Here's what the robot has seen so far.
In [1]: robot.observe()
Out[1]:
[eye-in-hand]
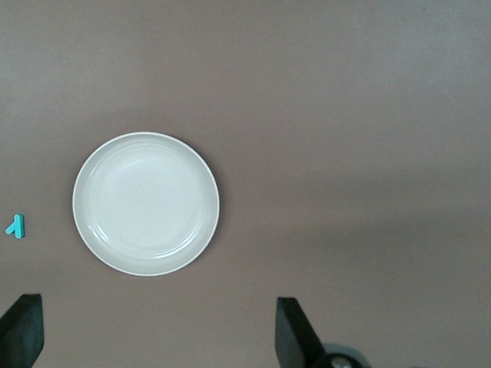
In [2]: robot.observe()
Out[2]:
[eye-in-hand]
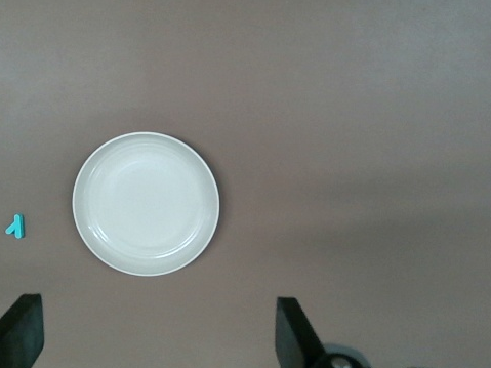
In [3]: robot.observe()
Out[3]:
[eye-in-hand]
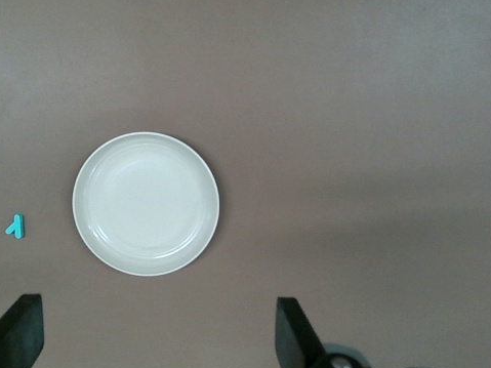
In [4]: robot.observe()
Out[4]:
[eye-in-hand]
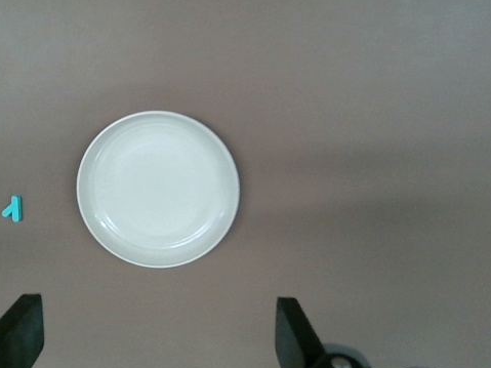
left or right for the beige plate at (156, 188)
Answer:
Left!
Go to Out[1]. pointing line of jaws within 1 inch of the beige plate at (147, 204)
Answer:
Nope
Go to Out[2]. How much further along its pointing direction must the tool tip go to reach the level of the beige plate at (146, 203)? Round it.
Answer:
Approx. 15 inches.
